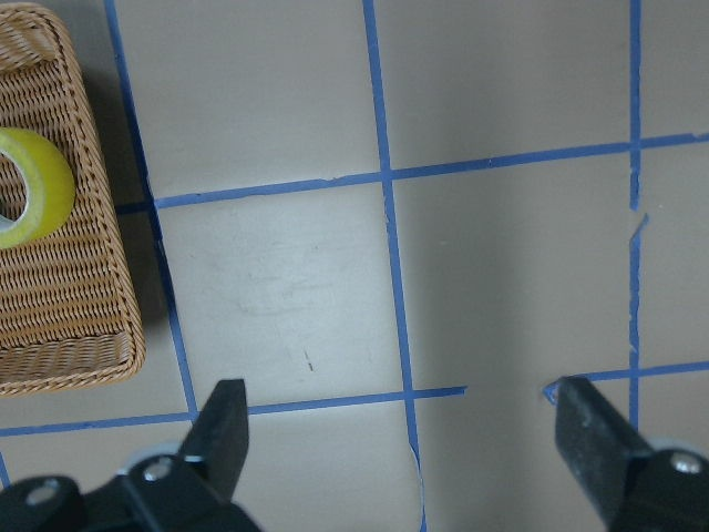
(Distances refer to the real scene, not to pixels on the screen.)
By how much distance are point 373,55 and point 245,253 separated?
0.229 metres

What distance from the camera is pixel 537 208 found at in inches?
20.06

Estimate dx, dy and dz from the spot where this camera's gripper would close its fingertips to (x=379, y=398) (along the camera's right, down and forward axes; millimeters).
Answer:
(6, 106, 400)

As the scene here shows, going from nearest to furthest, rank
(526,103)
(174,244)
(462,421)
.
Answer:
1. (526,103)
2. (174,244)
3. (462,421)

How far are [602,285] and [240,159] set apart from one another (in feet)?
1.256

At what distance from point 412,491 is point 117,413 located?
1.114ft

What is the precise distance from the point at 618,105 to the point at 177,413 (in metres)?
0.550

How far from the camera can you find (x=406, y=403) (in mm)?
560

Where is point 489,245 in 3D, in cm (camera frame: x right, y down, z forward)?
(12.6, -1.9, 51.9)

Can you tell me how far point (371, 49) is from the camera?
0.481 metres

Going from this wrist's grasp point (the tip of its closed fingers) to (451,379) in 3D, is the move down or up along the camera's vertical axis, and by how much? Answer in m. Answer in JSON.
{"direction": "down", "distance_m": 0.084}

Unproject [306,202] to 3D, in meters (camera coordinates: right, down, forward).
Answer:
(-0.057, -0.061, 0.514)

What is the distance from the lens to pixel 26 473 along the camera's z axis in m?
0.594

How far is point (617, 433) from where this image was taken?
0.111 m

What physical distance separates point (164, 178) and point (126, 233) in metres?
0.070

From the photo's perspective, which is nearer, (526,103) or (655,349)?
(526,103)

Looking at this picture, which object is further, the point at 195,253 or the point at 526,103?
the point at 195,253

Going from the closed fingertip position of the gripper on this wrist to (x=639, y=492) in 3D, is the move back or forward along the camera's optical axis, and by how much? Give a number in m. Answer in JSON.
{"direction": "back", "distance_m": 0.070}

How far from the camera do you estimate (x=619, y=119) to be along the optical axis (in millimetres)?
489

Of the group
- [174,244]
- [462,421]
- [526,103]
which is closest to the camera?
[526,103]

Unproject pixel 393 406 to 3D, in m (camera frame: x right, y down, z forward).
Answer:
(0.033, 0.154, 0.561)

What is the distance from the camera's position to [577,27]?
1.547 feet

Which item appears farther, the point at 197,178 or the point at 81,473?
the point at 81,473

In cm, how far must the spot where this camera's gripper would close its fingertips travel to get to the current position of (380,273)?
37.0

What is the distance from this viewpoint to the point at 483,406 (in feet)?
1.831

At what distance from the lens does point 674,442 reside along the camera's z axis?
0.559 metres

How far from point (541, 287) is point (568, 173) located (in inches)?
4.56
